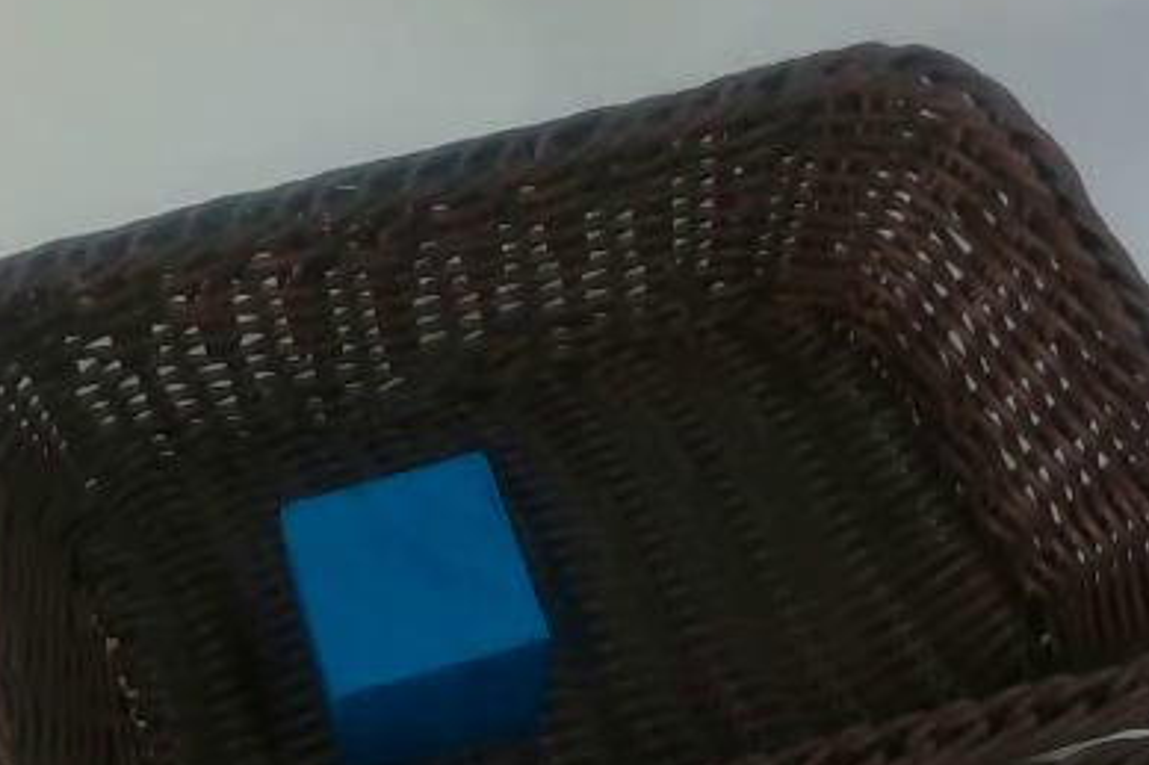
Measured across, the blue cube comes to 5 centimeters.
The blue cube and the basket at (852, 435) differ in depth, and the closer of them is the blue cube.
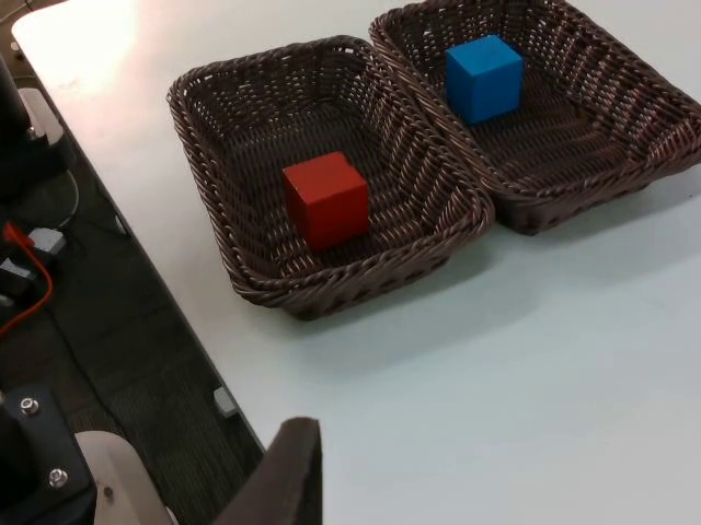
The basket at (599, 128) and the red cube at (324, 188) differ in depth, and the closer of them is the red cube.
